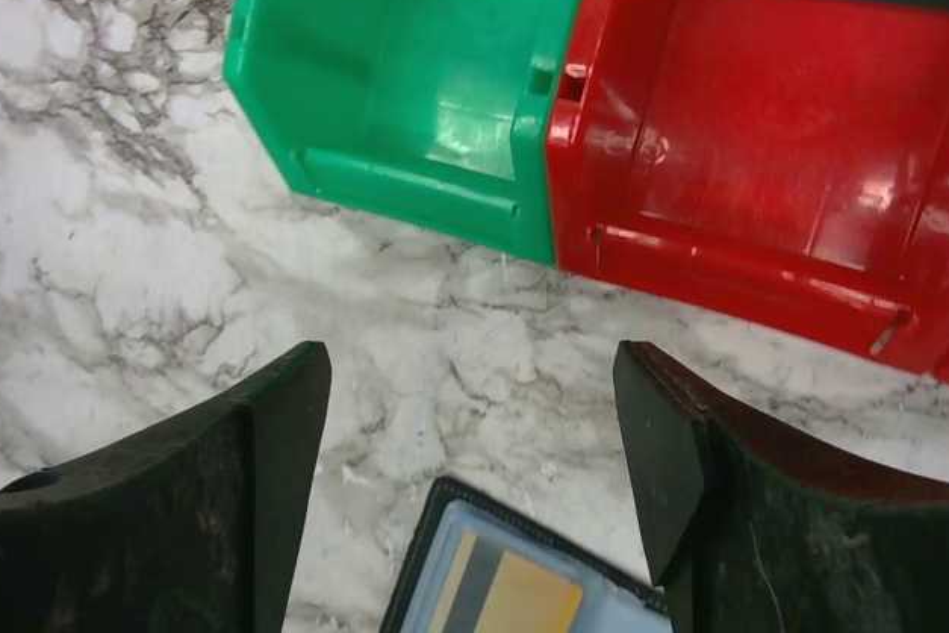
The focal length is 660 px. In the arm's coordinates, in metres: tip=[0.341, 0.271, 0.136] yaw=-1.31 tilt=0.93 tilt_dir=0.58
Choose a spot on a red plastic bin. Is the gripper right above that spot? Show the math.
Red plastic bin: at (812, 144)
Going straight down, the gripper lands at: (597, 315)
Error right in the picture ≈ 0.078 m
Error up in the picture ≈ 0.062 m
Picture right, in the arm's axes = (cos(yaw), sin(yaw)) = (cos(-1.31), sin(-1.31)) = (0.258, -0.966)
Picture up, in the arm's axes = (-sin(yaw), cos(yaw)) = (0.966, 0.258)
Move = error right × picture right + error up × picture up = 0.078 × (0.258, -0.966) + 0.062 × (0.966, 0.258) = (0.080, -0.059) m
Target = tip + move = (0.341, 0.271) + (0.080, -0.059) = (0.421, 0.212) m
Length of the move = √(0.080² + (-0.059)²) = 0.099 m
Lined up (within 0.02 m)? 0.099 ≥ 0.02, so no
